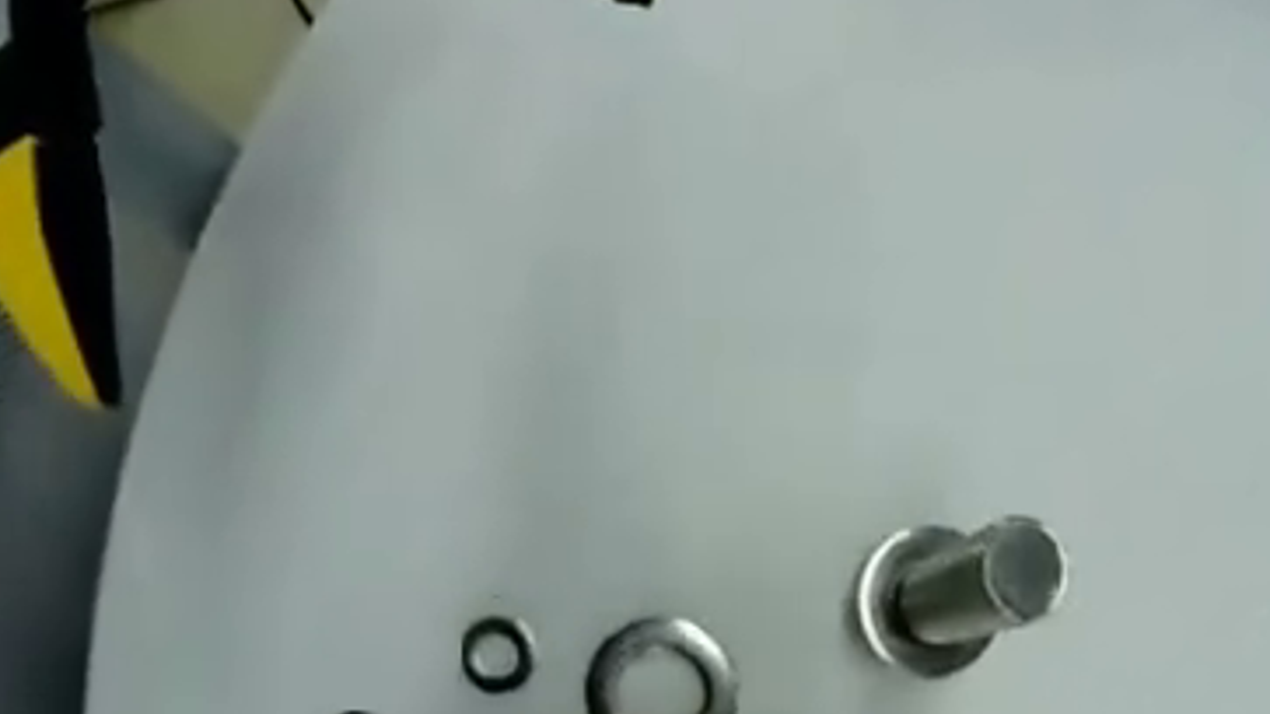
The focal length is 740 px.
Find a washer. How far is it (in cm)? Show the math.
Position in the image: (680, 638)
Edges: (589, 689), (736, 689)
Apparent span = 736 − 589 = 147 px
Actual span ≈ 3.5 cm
Depth = focal length × actual span ÷ apparent span = 740 × 3.5 ÷ 147 = 17.6 cm
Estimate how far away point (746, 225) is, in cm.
21.1
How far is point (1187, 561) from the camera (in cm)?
18.1
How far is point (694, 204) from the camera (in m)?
0.213
